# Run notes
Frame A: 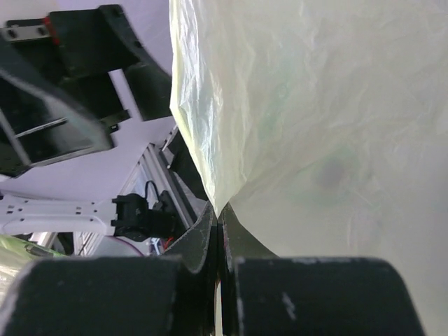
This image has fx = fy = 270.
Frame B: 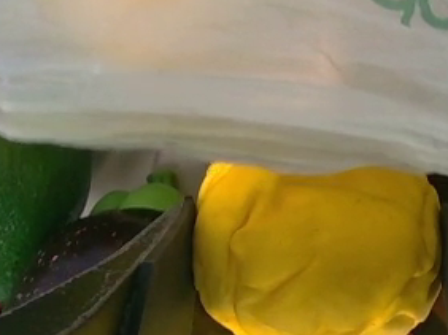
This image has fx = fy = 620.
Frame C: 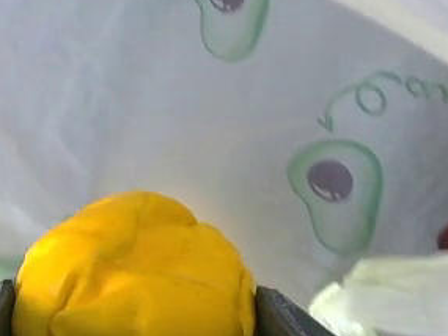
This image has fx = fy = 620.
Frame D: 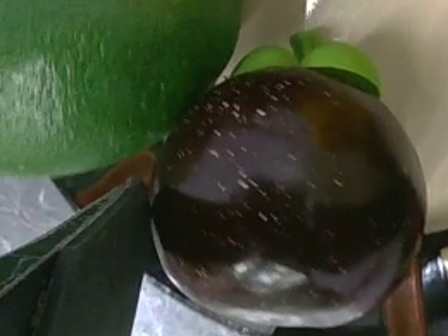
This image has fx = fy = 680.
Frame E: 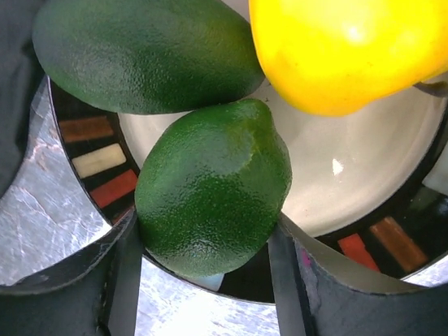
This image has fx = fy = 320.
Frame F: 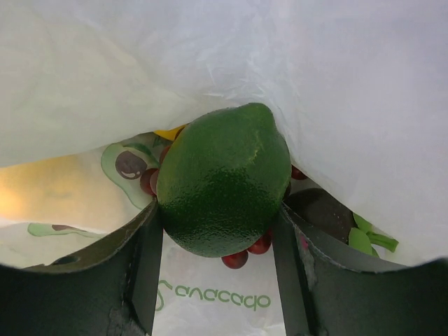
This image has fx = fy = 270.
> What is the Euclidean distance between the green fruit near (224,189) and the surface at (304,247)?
32 millimeters.
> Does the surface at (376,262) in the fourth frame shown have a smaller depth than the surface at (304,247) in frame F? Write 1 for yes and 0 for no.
0
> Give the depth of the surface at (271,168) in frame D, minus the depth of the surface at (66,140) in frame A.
-32 millimeters.
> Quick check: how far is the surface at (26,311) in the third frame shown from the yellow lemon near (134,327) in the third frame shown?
24 millimeters.
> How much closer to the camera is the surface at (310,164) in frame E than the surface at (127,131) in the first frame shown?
638 millimeters.
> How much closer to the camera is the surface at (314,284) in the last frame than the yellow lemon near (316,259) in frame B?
49 millimeters.
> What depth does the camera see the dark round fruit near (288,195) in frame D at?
141 millimeters.
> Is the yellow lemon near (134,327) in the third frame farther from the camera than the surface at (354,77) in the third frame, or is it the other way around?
The surface at (354,77) in the third frame.
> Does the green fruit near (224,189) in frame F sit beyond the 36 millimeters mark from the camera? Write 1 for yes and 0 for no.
1
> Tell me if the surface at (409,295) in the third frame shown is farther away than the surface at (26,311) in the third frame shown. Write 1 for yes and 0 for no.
1
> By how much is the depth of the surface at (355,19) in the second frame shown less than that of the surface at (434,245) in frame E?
54 millimeters.
